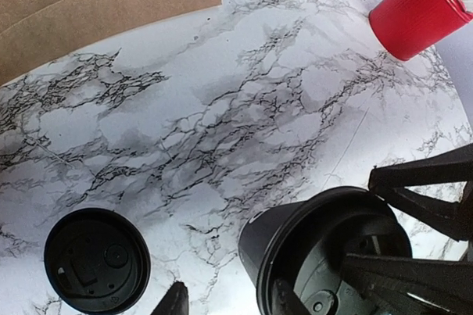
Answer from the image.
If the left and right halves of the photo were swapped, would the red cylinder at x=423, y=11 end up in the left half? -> Yes
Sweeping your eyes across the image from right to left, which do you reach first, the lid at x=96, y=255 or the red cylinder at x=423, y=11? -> The red cylinder
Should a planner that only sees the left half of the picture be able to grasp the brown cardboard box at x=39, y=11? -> Yes
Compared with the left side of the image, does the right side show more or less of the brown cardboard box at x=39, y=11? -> Less
